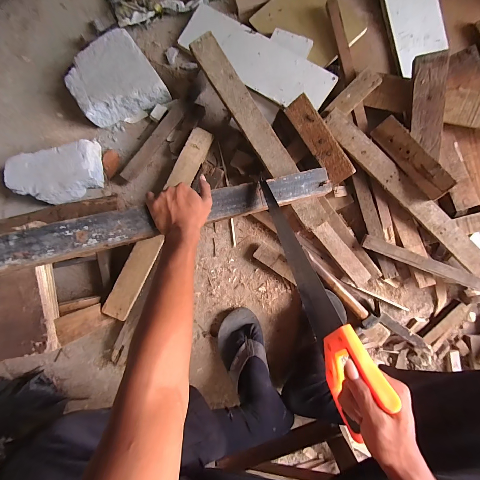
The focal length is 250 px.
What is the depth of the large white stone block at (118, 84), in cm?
63.3
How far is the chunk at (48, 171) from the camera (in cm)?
62.8
